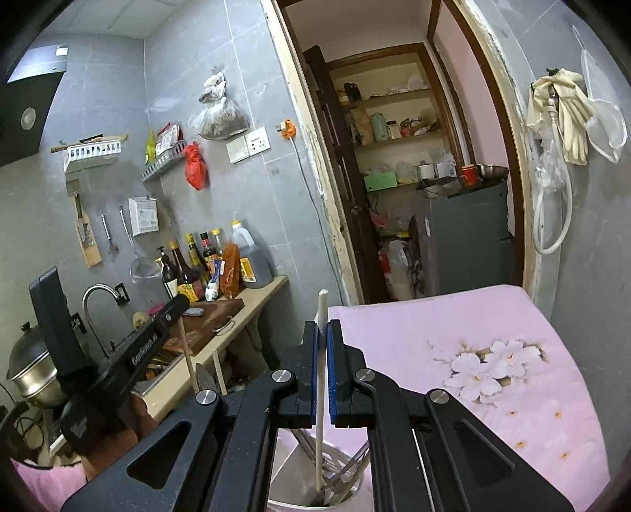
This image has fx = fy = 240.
Operator: Is it the spot at x=350, y=186 or the soft pink flowered cloth at pixel x=492, y=354 that's closer to the camera?
Robot: soft pink flowered cloth at pixel x=492, y=354
Operator: What's the range from the camera to the spot at x=408, y=96 in m?
Robot: 1.52
Operator: Could you figure out which of the spot at x=507, y=236 and the spot at x=410, y=196 is farther away?
Robot: spot at x=410, y=196
Operator: Less than 0.57 meters between the lens and the spot at x=495, y=128? Write 1 for yes and 0 for no.
Robot: 0
Operator: I want the depth gap: how far behind the spot at x=320, y=102 is the spot at x=391, y=108 in m?
Robot: 0.33
